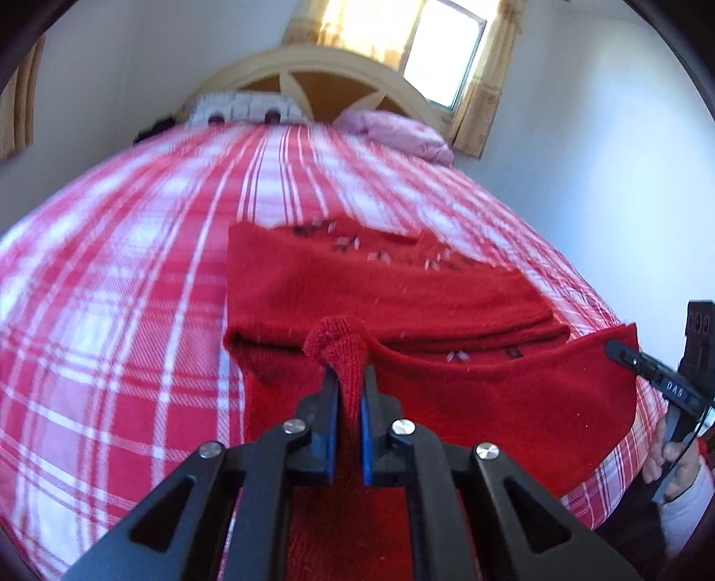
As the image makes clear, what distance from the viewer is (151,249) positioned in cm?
24.3

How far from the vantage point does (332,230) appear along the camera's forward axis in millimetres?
342

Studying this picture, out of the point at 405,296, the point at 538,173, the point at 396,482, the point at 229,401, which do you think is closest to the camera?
the point at 396,482

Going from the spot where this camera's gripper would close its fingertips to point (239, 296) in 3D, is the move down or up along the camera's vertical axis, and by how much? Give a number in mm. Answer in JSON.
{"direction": "up", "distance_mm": 42}

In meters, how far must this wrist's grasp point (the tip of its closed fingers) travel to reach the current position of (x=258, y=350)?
0.08

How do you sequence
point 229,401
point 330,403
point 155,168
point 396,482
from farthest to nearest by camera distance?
1. point 155,168
2. point 229,401
3. point 330,403
4. point 396,482

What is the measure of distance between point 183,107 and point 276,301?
6.064 feet

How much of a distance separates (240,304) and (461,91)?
212.0 cm

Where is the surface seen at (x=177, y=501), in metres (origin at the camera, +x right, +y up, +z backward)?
(-0.042, -0.048, -0.044)

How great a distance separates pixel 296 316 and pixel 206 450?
142mm

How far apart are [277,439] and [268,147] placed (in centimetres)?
83.4

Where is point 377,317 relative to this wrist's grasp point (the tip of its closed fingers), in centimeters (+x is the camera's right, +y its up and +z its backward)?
(2.4, 2.5, -9.6)

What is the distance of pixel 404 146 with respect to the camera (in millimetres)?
1207

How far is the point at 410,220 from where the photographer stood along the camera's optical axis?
0.47 metres

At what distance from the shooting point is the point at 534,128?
58.67 inches

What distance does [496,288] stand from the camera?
0.32 metres

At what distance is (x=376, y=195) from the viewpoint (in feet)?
1.76

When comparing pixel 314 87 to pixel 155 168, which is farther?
pixel 314 87

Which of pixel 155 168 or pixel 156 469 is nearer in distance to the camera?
pixel 156 469

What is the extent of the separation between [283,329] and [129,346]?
124mm

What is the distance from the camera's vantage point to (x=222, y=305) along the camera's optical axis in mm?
216

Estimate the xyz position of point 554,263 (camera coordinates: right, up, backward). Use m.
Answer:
(0.595, 0.123, -0.628)

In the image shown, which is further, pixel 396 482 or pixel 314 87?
pixel 314 87

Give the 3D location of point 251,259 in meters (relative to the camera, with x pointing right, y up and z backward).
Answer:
(-0.088, 0.041, -0.234)

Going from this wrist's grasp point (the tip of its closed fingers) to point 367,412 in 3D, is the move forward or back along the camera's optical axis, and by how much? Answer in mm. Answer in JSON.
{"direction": "back", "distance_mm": 47}

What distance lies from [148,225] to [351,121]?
4.314 ft

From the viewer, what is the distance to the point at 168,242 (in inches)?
10.21
